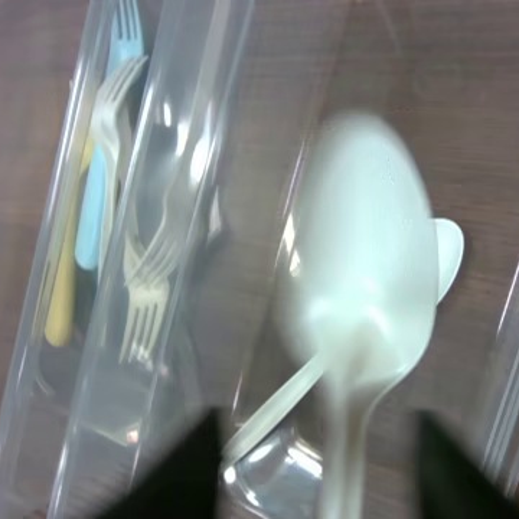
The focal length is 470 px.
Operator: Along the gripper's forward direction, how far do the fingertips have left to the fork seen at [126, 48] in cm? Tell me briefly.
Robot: Approx. 23.5 centimeters.
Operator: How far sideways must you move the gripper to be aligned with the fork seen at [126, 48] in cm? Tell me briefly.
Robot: Probably 11.8 centimeters left.
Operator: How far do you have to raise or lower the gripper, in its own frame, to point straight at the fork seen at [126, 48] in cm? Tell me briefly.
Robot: Go 7.0 centimeters up.
